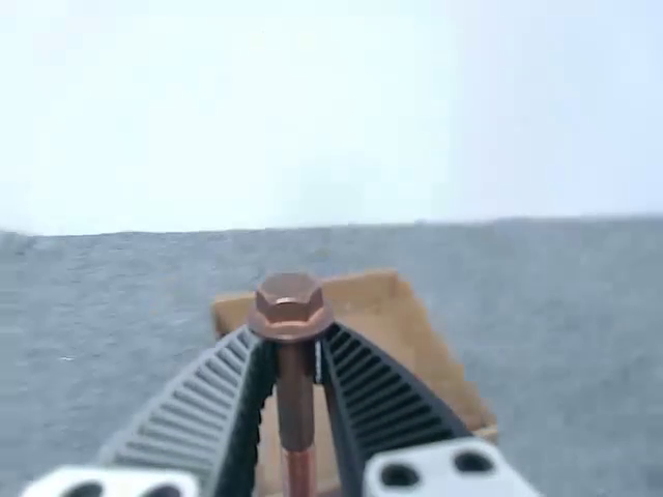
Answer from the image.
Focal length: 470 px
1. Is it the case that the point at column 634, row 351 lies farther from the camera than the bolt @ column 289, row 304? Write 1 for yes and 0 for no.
1
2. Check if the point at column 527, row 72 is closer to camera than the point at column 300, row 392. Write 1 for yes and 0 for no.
0
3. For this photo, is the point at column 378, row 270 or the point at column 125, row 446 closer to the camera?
the point at column 125, row 446
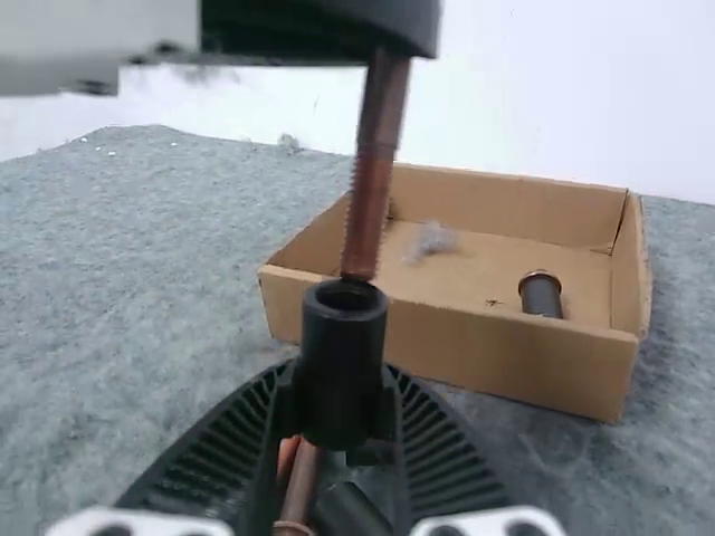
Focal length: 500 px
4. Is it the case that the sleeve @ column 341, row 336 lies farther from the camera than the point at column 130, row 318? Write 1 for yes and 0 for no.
0
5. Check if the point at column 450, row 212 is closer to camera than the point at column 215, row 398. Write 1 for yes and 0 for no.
0
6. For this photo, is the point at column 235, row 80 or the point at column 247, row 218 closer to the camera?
the point at column 247, row 218
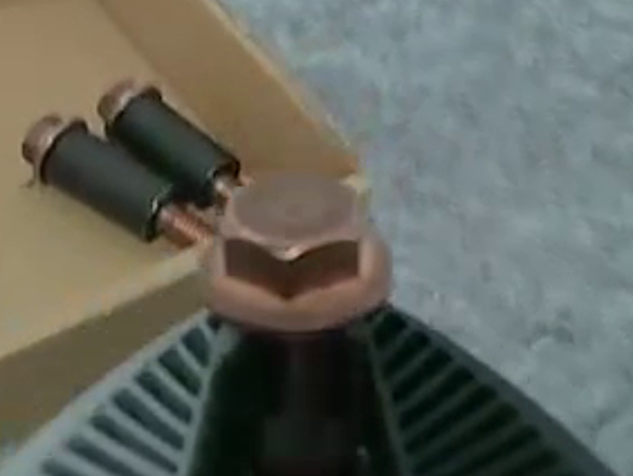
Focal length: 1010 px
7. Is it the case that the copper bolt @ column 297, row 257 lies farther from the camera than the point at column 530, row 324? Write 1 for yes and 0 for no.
0
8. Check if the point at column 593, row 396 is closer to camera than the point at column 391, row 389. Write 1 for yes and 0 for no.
0
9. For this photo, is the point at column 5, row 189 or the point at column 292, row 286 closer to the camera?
the point at column 292, row 286
